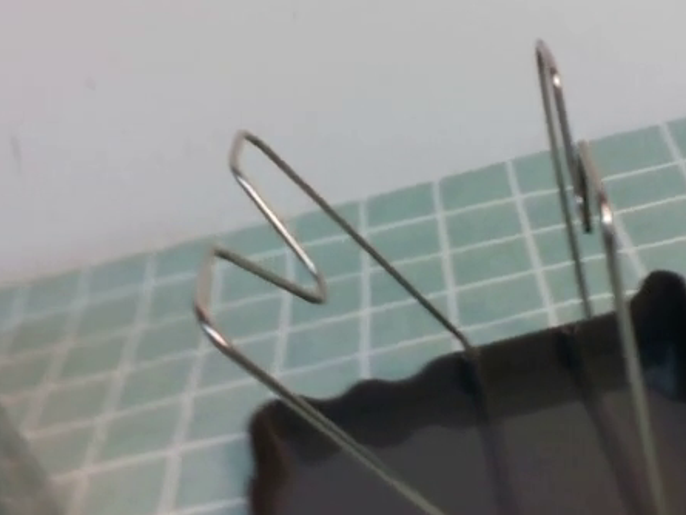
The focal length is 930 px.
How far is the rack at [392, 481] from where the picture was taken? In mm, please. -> 399 mm
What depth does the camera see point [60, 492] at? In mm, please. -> 467 mm
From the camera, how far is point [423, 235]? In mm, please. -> 563 mm
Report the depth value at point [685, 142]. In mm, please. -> 570 mm
